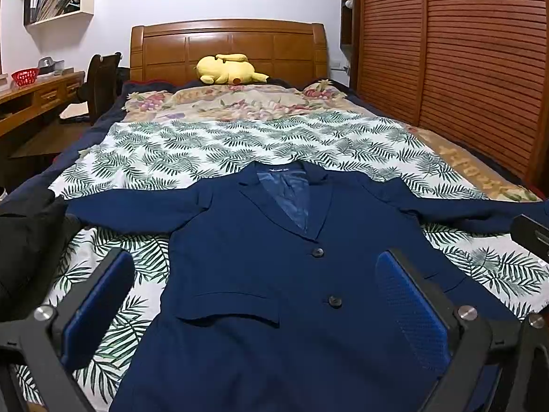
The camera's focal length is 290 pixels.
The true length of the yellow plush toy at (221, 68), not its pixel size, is 14.4 inches.
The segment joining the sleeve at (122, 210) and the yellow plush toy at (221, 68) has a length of 54.8 inches.
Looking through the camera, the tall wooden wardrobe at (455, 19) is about 32.0 inches away.
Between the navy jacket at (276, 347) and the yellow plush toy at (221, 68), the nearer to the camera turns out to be the navy jacket.
